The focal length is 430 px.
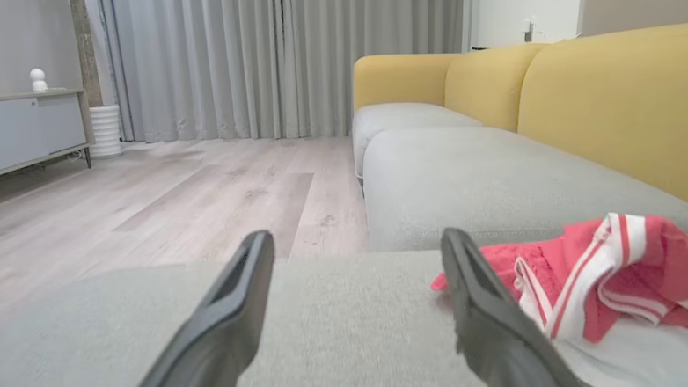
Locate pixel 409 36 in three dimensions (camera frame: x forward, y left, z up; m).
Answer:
(3.625, -0.550, 1.315)

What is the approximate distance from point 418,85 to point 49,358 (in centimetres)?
273.0

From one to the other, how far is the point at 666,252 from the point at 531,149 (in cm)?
99.4

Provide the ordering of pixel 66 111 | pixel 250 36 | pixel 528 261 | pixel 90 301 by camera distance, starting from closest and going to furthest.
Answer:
1. pixel 528 261
2. pixel 90 301
3. pixel 66 111
4. pixel 250 36

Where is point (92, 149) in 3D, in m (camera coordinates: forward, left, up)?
(3.011, 1.743, 0.309)

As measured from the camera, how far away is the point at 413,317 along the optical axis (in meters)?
0.346

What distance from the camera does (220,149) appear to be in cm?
330.9

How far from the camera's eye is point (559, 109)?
134.7 cm

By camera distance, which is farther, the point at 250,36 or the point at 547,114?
the point at 250,36

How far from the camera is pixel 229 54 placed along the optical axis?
365.2 cm

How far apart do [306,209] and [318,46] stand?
7.277ft

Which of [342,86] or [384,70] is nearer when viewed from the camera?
[384,70]

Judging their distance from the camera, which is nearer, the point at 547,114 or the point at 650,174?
the point at 650,174

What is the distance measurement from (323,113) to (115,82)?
5.815 feet

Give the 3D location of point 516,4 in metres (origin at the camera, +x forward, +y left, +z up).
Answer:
(2.435, -0.983, 1.074)

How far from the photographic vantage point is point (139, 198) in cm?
207.9

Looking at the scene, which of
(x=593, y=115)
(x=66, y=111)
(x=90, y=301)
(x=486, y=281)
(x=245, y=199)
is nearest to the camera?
(x=486, y=281)

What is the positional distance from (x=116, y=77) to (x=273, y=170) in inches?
79.73

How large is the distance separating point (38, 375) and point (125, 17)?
154.99 inches

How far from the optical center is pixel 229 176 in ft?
8.048

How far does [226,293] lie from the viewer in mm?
85

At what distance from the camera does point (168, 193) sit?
2.157m

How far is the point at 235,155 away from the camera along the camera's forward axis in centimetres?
307.8
